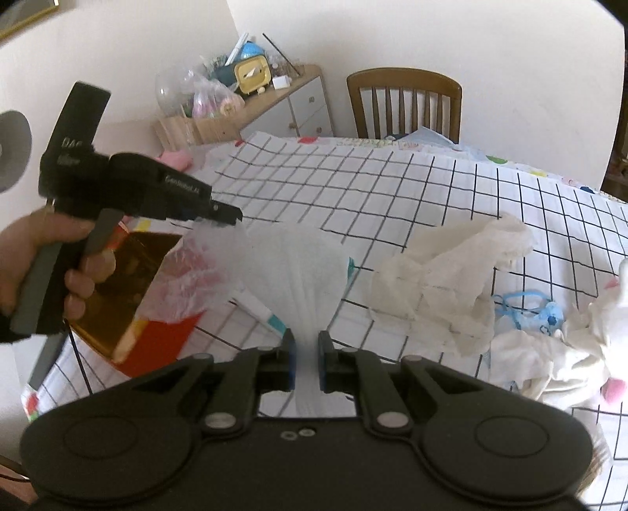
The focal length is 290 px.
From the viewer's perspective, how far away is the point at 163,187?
17.3 cm

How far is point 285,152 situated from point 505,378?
1.768 ft

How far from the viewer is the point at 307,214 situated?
1.367ft

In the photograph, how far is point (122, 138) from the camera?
703mm

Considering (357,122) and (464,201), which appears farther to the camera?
(357,122)

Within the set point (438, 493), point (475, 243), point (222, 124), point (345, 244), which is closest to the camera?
point (438, 493)

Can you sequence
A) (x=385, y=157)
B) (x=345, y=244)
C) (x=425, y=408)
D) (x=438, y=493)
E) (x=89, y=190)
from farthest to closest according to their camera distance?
(x=385, y=157)
(x=345, y=244)
(x=89, y=190)
(x=425, y=408)
(x=438, y=493)

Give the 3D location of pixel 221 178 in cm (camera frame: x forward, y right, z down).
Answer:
(54.3, -17.2, -18.0)

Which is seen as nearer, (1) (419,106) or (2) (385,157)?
(2) (385,157)

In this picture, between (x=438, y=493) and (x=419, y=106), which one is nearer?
(x=438, y=493)

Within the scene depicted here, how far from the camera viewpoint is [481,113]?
0.85m

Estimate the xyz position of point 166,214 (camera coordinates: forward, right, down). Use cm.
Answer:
(20.4, -10.9, -4.2)

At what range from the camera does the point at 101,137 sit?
636mm

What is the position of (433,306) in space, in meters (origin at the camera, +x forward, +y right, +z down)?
(0.264, 0.122, 0.036)

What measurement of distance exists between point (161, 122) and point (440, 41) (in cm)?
98.1

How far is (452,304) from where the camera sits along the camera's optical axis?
0.26 m

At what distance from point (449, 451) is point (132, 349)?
0.953 ft

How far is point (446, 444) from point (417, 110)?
1142mm

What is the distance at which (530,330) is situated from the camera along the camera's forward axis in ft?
0.73

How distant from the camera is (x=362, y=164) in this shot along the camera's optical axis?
47.2 centimetres

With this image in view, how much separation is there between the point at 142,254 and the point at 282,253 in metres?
0.37

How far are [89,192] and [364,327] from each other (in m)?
0.26

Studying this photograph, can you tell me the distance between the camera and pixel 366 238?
0.36 meters
